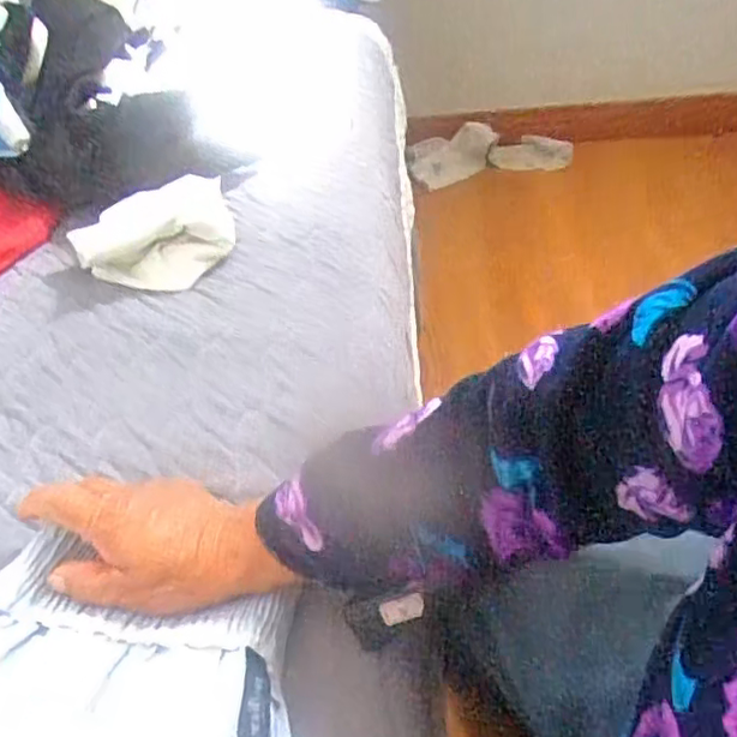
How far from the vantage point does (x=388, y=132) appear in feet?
3.21

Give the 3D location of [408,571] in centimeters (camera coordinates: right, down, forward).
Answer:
(2.0, 10.1, 36.1)

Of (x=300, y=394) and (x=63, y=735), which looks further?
(x=300, y=394)

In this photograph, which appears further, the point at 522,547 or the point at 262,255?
the point at 262,255

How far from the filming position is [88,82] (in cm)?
73.9

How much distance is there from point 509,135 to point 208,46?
0.58 m

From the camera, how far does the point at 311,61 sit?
1.10 meters

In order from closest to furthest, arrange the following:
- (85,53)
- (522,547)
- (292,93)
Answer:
1. (522,547)
2. (85,53)
3. (292,93)

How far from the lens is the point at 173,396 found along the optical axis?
1.731 ft

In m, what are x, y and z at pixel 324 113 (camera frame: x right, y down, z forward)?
(-0.064, -0.374, 1.062)

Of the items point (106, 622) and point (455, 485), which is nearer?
point (455, 485)

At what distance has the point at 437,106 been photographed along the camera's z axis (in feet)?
4.33

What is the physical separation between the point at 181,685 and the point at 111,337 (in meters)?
0.30

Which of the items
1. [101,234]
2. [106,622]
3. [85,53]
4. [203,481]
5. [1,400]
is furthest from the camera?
[85,53]

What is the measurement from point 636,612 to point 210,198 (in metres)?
0.49

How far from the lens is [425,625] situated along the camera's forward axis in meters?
0.39

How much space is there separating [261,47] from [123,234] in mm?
642

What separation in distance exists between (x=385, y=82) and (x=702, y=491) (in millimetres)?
805

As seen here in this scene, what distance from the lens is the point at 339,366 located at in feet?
1.82

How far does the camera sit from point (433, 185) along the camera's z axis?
1.39 m

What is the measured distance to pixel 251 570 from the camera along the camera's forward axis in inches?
15.41

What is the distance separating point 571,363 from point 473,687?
0.20 m

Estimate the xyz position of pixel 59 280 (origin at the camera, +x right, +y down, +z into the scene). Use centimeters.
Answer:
(-27.0, -7.7, 63.4)
